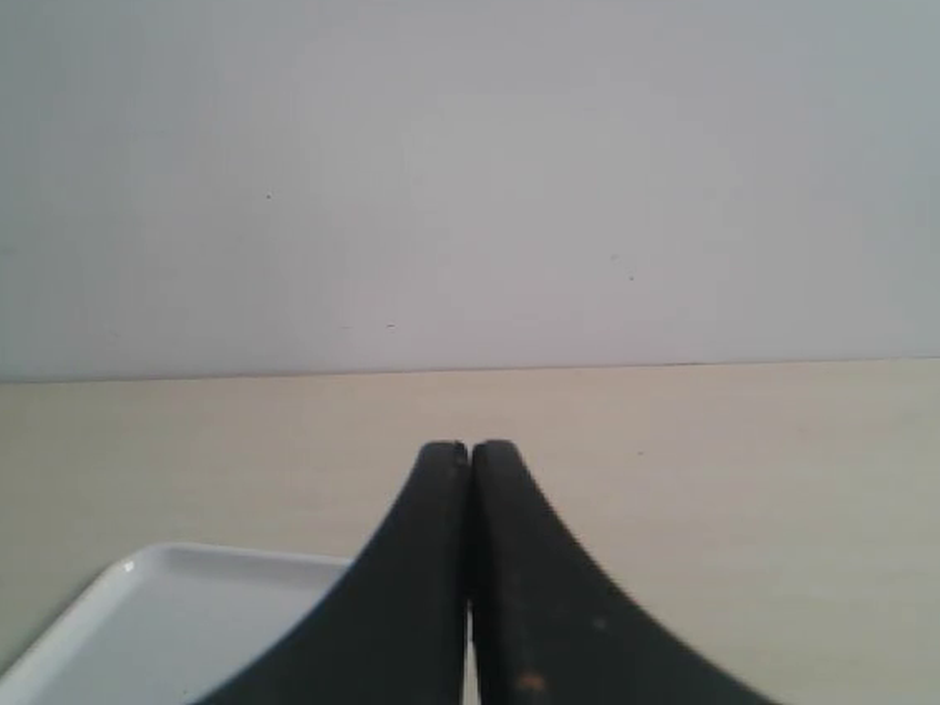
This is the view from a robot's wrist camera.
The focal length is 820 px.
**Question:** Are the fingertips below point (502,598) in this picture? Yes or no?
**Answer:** no

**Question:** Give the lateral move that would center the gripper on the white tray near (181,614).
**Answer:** 150 millimeters to the left

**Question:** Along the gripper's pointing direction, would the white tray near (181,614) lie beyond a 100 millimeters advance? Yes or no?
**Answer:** yes

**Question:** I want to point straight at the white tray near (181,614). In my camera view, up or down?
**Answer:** down

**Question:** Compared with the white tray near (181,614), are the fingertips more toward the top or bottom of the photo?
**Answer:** top

